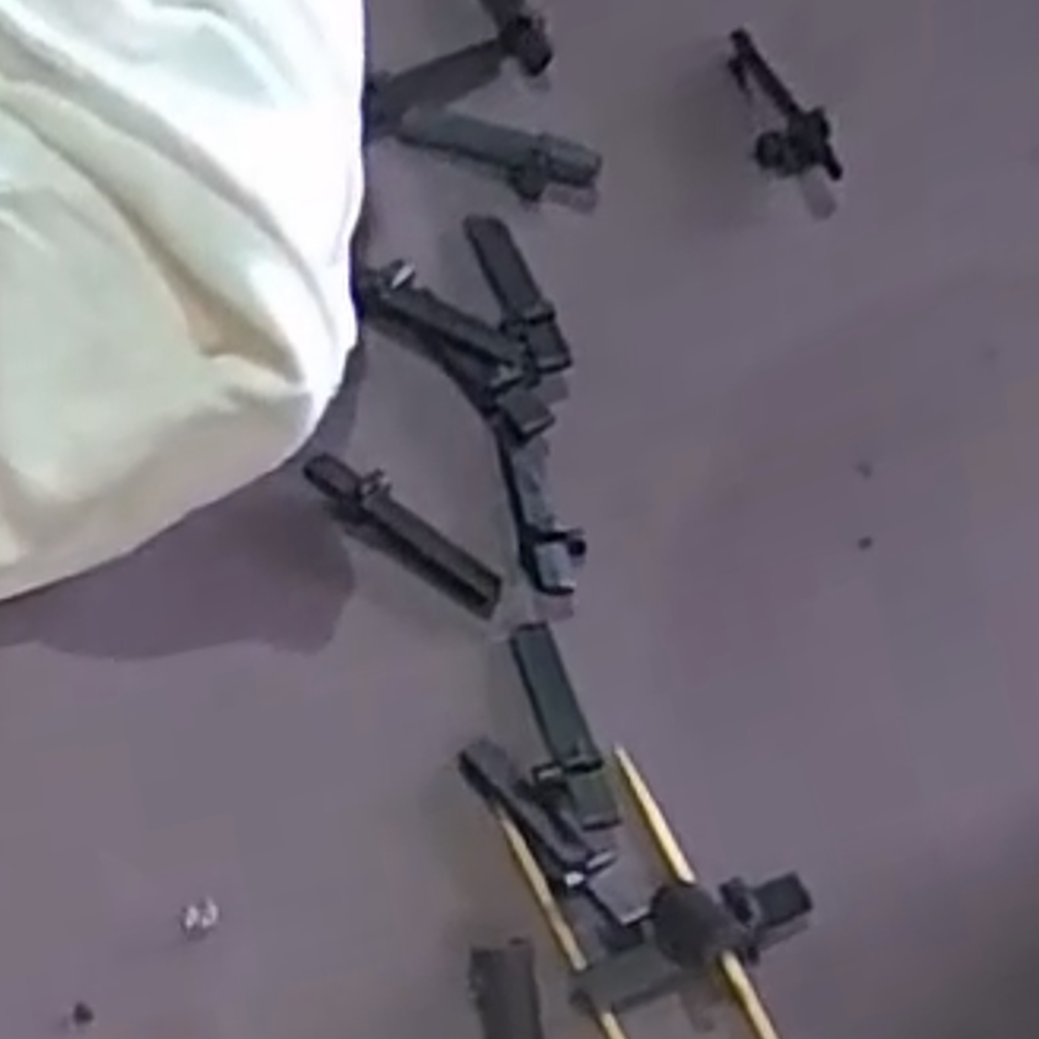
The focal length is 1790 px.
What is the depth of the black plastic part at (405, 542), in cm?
27.7
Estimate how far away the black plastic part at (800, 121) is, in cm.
30.6
